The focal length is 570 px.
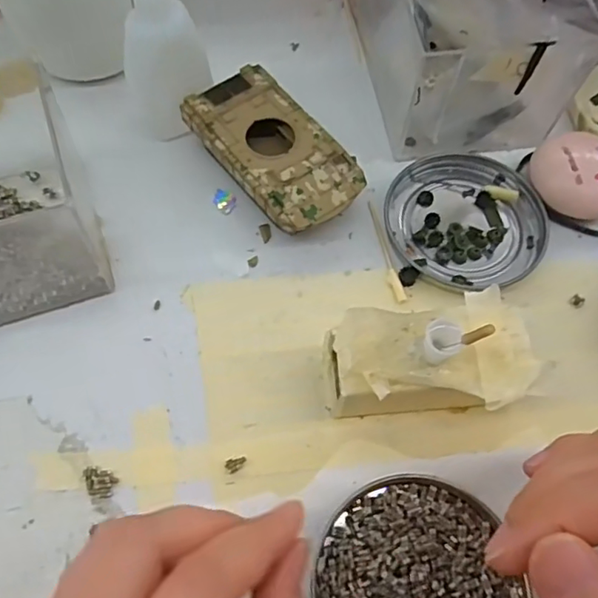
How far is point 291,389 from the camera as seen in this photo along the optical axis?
9.93 inches

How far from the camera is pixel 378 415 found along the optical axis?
246mm

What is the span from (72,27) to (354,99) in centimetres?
15.5

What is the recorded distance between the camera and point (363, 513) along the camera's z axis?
0.734 ft

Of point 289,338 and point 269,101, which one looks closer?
point 289,338

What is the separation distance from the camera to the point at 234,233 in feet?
0.940

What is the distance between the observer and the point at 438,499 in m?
0.227

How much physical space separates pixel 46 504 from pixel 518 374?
194 millimetres

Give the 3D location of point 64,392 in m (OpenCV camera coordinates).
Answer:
(-0.102, 0.041, 0.247)

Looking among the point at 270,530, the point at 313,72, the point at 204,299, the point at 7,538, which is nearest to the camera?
the point at 270,530

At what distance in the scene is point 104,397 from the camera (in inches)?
9.68

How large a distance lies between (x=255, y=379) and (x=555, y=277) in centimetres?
15.5

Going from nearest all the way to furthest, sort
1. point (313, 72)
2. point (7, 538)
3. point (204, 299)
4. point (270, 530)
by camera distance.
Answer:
1. point (270, 530)
2. point (7, 538)
3. point (204, 299)
4. point (313, 72)

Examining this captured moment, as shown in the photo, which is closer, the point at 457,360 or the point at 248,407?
the point at 457,360

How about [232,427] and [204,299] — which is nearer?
[232,427]

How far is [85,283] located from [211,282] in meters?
0.057

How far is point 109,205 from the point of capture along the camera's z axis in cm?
29.1

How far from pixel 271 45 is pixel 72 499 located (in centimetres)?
27.5

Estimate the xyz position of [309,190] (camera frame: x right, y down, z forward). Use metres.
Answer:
(0.005, -0.052, 0.272)

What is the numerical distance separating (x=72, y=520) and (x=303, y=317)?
0.420ft

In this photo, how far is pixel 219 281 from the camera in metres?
0.273

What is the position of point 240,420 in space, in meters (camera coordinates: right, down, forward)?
(-0.025, 0.052, 0.245)

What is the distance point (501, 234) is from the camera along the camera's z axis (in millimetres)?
288
